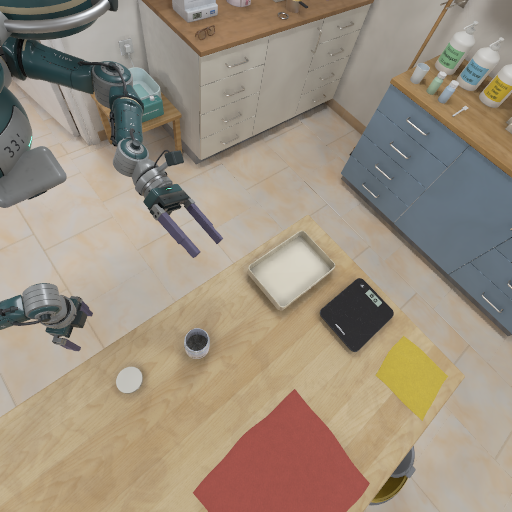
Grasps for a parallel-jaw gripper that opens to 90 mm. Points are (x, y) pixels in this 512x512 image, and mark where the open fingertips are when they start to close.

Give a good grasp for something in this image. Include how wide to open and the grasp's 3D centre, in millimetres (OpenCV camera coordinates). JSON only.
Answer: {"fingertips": [[128, 363], [131, 396]], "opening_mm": 85, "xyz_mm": [-347, 340, 863]}

